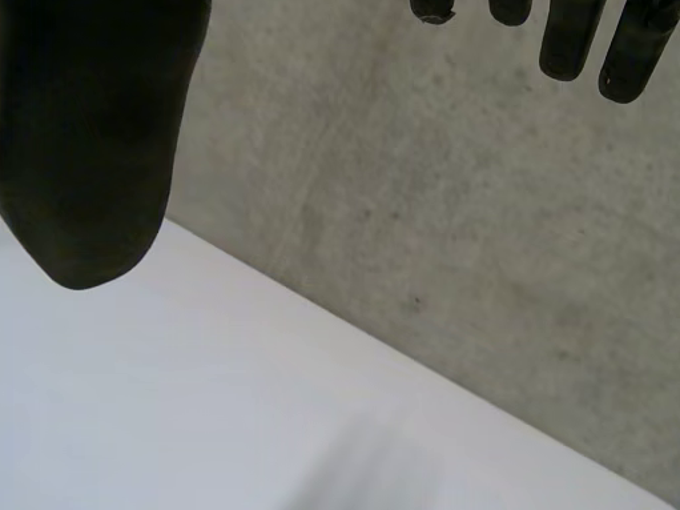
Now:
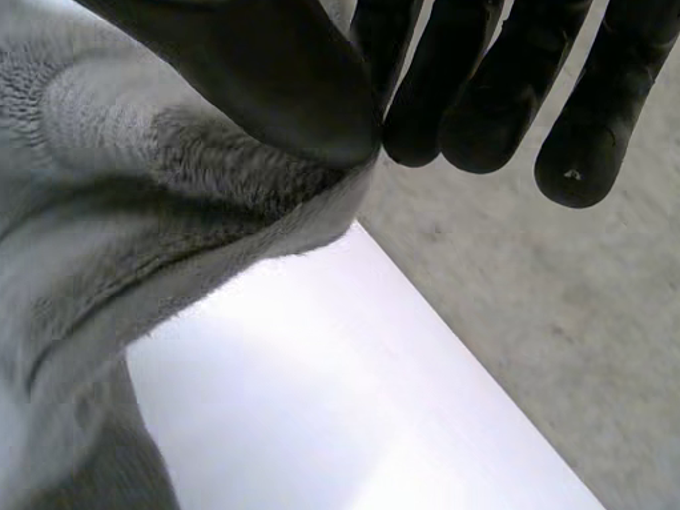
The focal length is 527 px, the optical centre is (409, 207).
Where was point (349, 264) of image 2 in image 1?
[347, 368]
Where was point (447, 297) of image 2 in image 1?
[449, 357]
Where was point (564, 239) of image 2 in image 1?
[540, 267]
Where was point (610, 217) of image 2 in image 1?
[574, 234]
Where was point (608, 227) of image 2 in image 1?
[576, 243]
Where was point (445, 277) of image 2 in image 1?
[440, 339]
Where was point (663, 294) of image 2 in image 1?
[646, 289]
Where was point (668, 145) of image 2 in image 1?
[604, 153]
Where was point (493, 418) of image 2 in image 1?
[536, 465]
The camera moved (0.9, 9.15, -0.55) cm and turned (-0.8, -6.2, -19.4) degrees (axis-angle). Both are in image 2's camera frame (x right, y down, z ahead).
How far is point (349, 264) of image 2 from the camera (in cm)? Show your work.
In image 1: (347, 368)
Lens distortion: small
Without the rotation = (347, 368) rotated by (0.8, 6.2, 19.4) degrees = (356, 338)
Shift in y = 338 - 264 = 74 px
Pixels from centre = 338 - 207 = 131 px
Depth = (focal length * move down - pixels from centre * move ahead) / shift = (527 * 9.15 - 131 * (-0.55)) / 74 = (4822.05 - (-72.05)) / 74 = 4894.1 / 74 = 66.1 cm
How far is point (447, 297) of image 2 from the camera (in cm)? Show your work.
In image 1: (449, 357)
Lens distortion: small
Without the rotation = (449, 357) rotated by (0.8, 6.2, 19.4) degrees = (454, 365)
Shift in y = 365 - 297 = 68 px
Pixels from centre = 365 - 207 = 158 px
Depth = (focal length * move down - pixels from centre * move ahead) / shift = (527 * 9.15 - 158 * (-0.55)) / 68 = (4822.05 - (-86.9)) / 68 = 4908.95 / 68 = 72.2 cm
